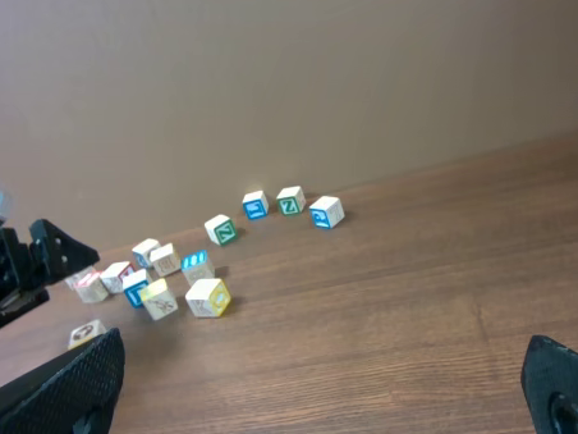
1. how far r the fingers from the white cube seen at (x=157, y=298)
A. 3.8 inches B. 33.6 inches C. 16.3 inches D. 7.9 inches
C.
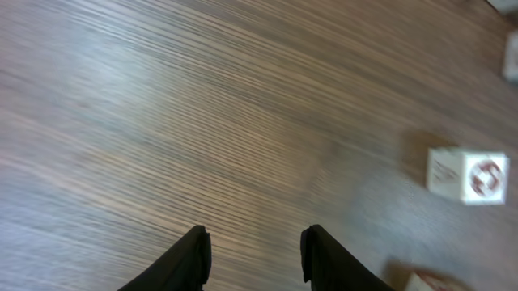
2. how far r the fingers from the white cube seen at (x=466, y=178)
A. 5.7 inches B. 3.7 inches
A.
